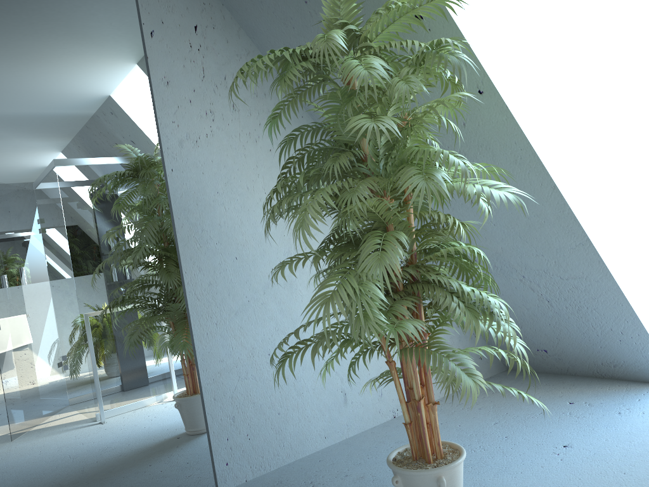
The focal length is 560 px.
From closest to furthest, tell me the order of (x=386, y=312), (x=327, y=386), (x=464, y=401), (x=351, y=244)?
(x=386, y=312), (x=351, y=244), (x=327, y=386), (x=464, y=401)

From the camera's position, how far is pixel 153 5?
2707 millimetres

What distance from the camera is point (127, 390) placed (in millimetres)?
2466

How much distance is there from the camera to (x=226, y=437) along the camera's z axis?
8.84 ft

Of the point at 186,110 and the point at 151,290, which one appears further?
the point at 186,110

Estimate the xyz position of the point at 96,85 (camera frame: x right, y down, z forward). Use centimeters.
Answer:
(-102, -71, 253)

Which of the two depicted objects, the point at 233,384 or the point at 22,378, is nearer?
the point at 22,378

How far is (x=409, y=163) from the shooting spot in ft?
6.09

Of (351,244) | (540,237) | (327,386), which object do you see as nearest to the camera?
(351,244)

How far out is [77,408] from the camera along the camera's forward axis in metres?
2.34

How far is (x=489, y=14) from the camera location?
2.40m

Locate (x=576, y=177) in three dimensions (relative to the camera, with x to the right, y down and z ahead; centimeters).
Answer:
(120, -31, 267)

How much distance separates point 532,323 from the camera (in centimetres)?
341

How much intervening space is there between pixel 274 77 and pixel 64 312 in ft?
5.31

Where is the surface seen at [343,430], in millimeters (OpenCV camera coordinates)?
(103, 1030, 3091)

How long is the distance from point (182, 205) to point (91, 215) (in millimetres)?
416

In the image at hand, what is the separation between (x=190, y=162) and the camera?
273 centimetres

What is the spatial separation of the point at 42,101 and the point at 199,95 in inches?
28.5

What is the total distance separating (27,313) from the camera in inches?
89.4

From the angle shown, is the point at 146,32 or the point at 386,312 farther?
the point at 146,32

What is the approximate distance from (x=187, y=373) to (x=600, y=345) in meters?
2.29

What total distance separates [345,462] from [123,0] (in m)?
2.45

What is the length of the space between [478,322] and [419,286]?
227 millimetres
